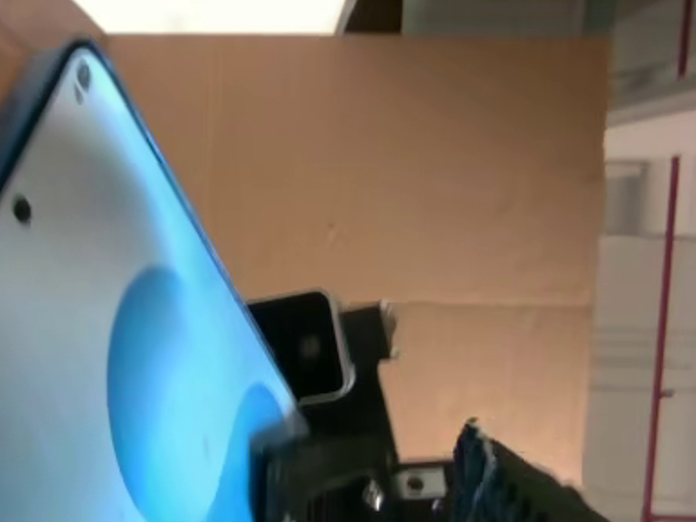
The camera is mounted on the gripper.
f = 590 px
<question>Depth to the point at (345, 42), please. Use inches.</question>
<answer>~34.9 in.</answer>
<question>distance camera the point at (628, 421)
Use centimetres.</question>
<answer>~316.9 cm.</answer>
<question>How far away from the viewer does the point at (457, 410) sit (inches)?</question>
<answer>~38.1 in.</answer>
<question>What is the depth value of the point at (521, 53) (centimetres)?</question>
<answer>~90.1 cm.</answer>
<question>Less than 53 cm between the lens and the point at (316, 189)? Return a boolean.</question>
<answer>False</answer>
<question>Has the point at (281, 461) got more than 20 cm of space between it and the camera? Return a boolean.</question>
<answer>False</answer>
